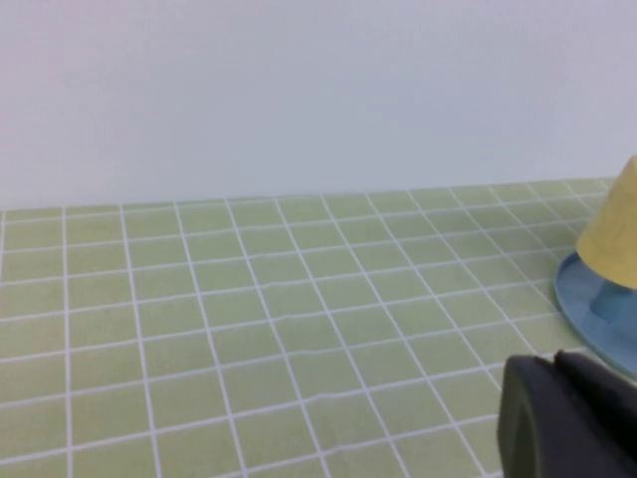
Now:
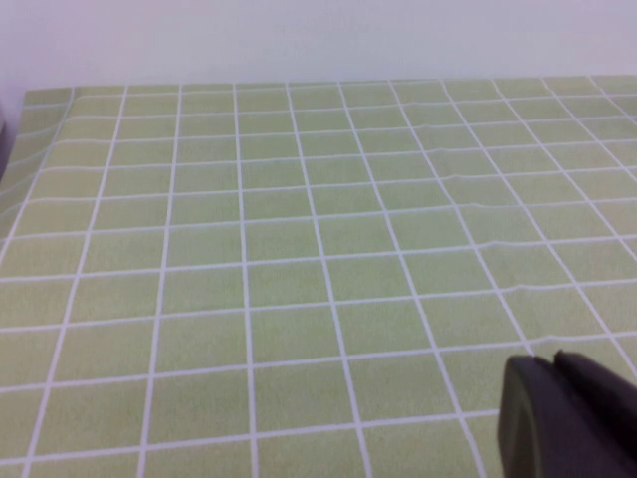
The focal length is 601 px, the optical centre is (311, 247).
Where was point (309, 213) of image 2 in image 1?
[139, 377]
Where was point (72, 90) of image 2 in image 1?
out of view
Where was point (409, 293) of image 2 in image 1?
[235, 468]
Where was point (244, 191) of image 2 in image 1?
[71, 354]
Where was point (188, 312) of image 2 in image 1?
out of view
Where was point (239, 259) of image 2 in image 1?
[61, 444]
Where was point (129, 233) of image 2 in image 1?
out of view
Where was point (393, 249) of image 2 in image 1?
[222, 414]
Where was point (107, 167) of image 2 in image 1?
out of view
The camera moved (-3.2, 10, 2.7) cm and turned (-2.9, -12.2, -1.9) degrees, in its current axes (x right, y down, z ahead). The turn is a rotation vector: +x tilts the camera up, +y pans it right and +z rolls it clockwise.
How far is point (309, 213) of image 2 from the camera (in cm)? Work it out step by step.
In image 1: (139, 377)
Lens distortion: small
Corrected for the turn = (139, 377) rotated by (2.9, 12.2, 1.9) degrees = (269, 338)
Parallax in y = 338 - 213 = 125 px
Pixels from centre = 338 - 247 = 91 px
Depth = (focal length * move down - pixels from centre * move ahead) / parallax = (601 * 10 - 91 * 2.7) / 125 = (6010 - 245.7) / 125 = 5764.3 / 125 = 46.1 cm
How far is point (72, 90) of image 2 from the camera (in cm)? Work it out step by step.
In image 1: out of view, so can't triangulate
Depth ≈ 61.4 cm
